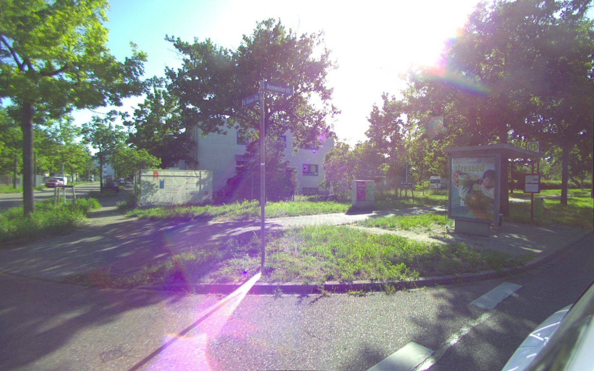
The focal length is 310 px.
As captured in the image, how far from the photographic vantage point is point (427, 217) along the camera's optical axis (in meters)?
11.3

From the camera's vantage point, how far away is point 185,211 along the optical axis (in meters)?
10.9

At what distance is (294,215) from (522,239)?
22.2 ft

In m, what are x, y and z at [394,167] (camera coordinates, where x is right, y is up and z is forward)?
(9.10, 1.29, 27.51)

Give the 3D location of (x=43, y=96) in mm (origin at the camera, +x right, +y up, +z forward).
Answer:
(-6924, 2276, 8522)

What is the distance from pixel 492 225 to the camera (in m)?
10.3

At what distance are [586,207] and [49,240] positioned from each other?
2411 centimetres

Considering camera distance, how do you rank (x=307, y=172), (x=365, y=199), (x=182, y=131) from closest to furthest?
(x=365, y=199) < (x=182, y=131) < (x=307, y=172)

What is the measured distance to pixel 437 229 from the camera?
9.05 metres

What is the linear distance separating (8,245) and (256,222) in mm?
5820

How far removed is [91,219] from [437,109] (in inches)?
540

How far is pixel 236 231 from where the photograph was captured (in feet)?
26.3

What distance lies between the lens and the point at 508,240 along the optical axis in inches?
306

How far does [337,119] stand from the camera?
590 inches

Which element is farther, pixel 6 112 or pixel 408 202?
pixel 408 202

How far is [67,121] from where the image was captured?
13843 millimetres

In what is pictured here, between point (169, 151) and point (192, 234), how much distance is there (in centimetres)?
2044

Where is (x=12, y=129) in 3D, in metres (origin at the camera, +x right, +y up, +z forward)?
(-32.11, 5.79, 35.11)

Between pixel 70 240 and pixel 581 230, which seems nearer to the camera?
pixel 70 240

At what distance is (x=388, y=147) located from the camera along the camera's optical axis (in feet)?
97.8

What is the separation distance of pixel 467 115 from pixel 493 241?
284 inches

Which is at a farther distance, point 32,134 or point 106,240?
point 32,134

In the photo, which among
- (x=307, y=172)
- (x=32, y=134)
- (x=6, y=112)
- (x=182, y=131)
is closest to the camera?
(x=32, y=134)
